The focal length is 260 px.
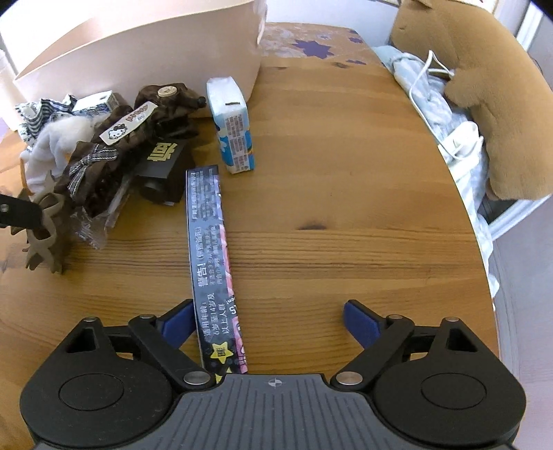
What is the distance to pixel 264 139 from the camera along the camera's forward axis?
22.8 centimetres

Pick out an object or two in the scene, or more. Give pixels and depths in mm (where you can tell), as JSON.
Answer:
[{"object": "charger", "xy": [460, 138], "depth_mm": 285}, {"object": "long dark packet", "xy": [214, 249], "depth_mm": 152}, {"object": "black box", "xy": [162, 170], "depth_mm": 161}, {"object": "brown plush toy", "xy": [484, 87]}, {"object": "blue-and-white tissue pack", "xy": [232, 128], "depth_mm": 167}]

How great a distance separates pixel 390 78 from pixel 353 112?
0.134 meters

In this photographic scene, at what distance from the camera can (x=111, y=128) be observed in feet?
0.478

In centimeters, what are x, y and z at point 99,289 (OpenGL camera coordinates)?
(-13.8, -3.7, -16.3)

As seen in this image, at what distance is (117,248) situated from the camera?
177mm

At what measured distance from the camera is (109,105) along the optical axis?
0.172 meters

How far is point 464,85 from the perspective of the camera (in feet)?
0.882

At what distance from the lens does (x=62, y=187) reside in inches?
4.90

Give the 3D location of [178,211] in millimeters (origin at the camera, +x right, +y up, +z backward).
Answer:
(-78, 24, -193)

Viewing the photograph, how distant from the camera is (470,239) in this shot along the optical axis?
0.199 m

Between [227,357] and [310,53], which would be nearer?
[227,357]

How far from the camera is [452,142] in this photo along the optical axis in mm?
292

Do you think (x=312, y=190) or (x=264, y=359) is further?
(x=312, y=190)

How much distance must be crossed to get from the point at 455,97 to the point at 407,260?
1.083 ft

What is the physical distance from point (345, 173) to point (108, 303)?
0.224 m

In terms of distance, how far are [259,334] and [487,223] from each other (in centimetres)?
62.6

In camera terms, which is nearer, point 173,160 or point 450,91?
point 173,160
